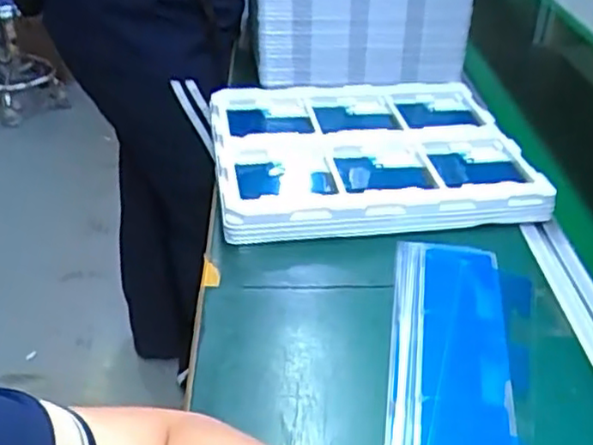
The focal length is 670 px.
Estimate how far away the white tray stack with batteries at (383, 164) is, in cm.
72.8
